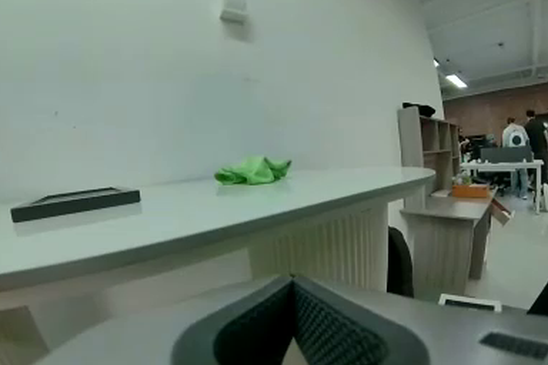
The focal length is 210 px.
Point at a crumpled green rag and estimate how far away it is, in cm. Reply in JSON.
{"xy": [253, 170], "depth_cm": 35.1}
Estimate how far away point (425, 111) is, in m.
1.122
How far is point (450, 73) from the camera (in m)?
3.479
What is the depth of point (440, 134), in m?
1.416
